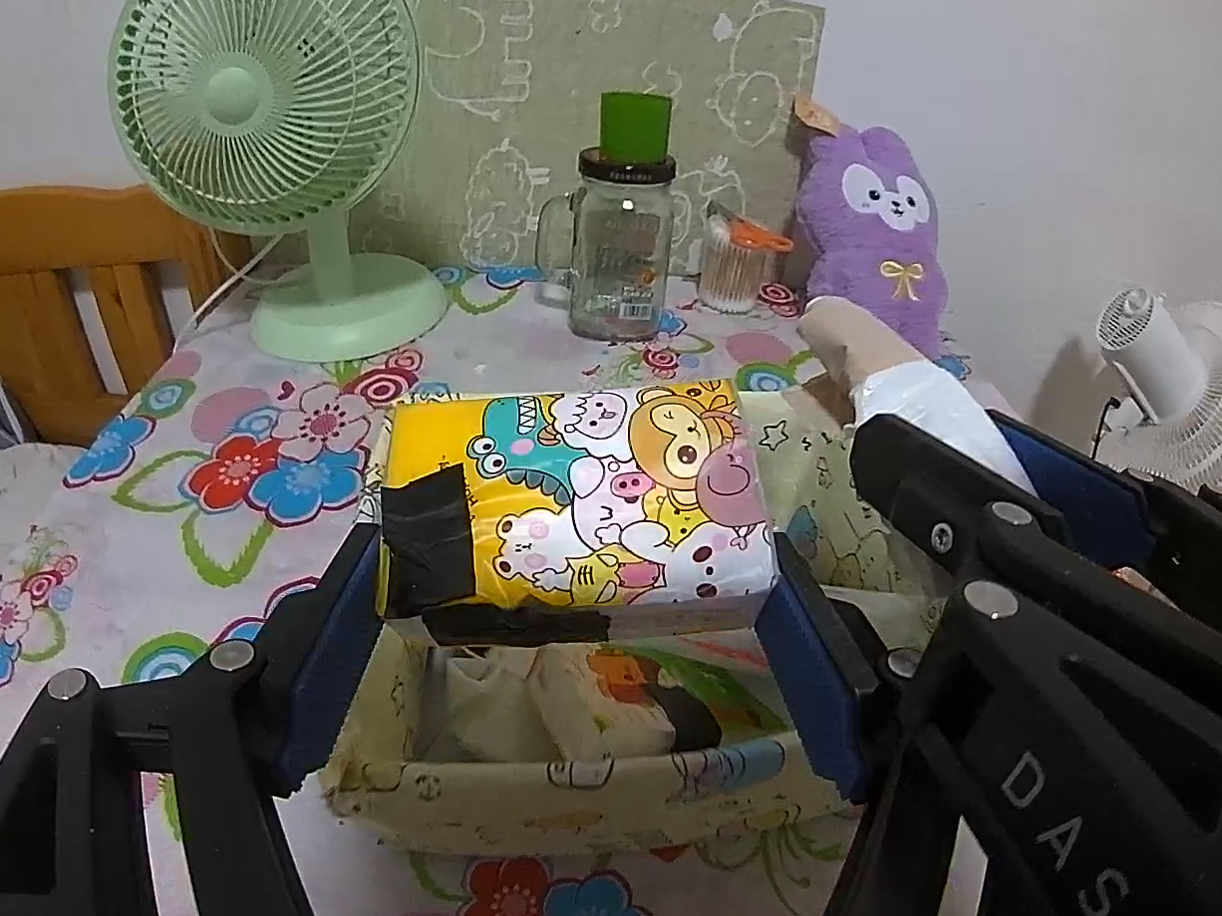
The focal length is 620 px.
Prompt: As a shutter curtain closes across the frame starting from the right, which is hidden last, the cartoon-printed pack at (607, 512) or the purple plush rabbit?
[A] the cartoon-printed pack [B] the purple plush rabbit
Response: [A]

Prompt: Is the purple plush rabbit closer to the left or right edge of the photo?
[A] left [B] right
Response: [B]

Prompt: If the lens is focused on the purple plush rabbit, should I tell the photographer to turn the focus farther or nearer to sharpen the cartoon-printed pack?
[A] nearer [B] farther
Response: [A]

